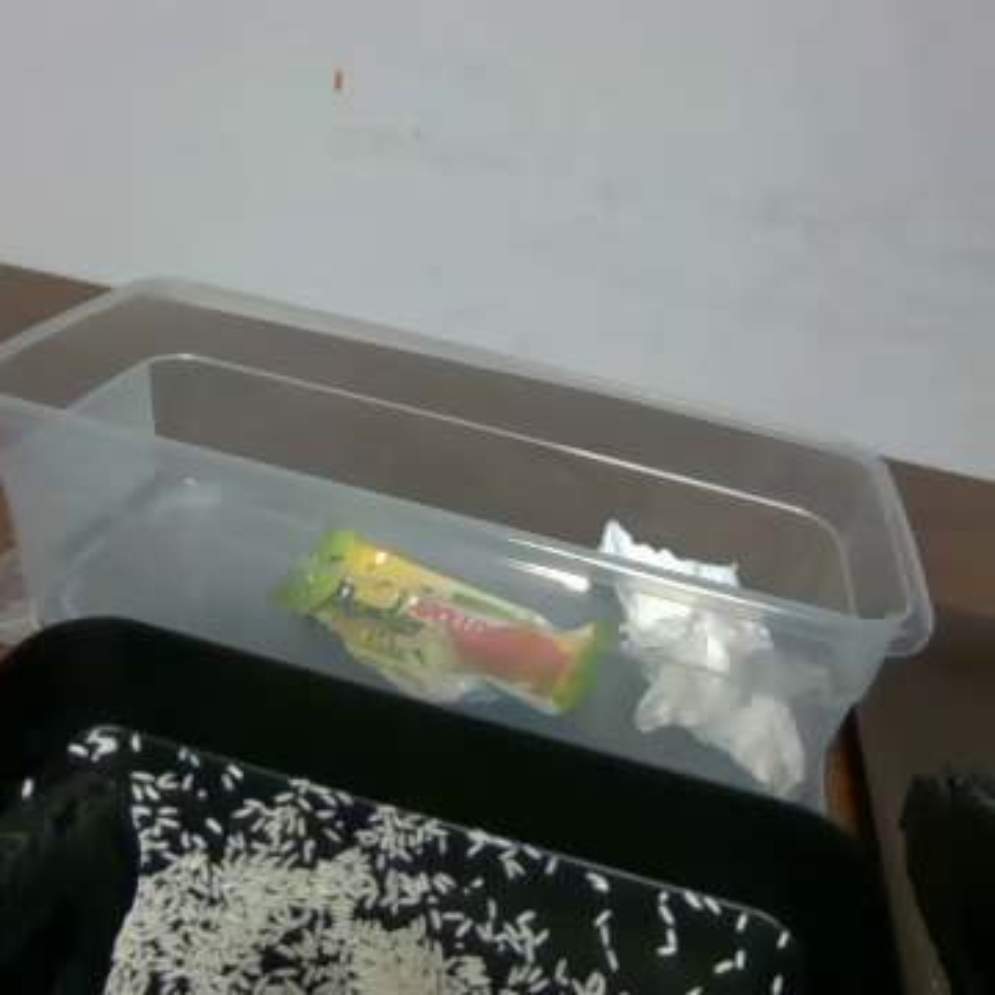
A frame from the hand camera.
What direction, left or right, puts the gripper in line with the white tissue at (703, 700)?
right
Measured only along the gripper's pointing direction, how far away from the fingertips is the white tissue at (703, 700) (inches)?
approximately 5.9 inches
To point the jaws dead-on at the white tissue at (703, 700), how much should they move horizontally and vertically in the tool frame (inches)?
right by 2.3 inches; down by 4.1 inches
